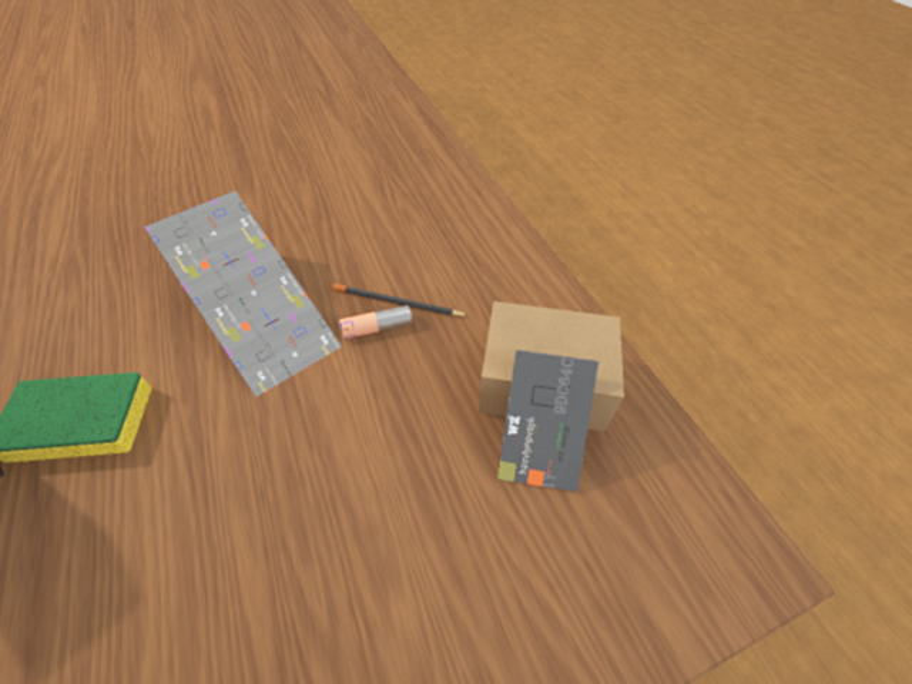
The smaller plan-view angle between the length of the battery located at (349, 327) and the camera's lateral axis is 16 deg.
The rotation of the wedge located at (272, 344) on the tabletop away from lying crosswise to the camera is 50 deg.
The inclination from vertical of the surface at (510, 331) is 90 deg.
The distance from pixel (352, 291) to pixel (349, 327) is 6 cm.
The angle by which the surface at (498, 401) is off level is 90 deg.
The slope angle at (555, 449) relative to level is 45 deg.
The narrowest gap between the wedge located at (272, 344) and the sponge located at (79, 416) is 7 cm.
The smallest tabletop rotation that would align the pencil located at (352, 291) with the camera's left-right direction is 16 deg.
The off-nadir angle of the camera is 38 deg.
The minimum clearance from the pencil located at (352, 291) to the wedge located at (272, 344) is 3 cm.
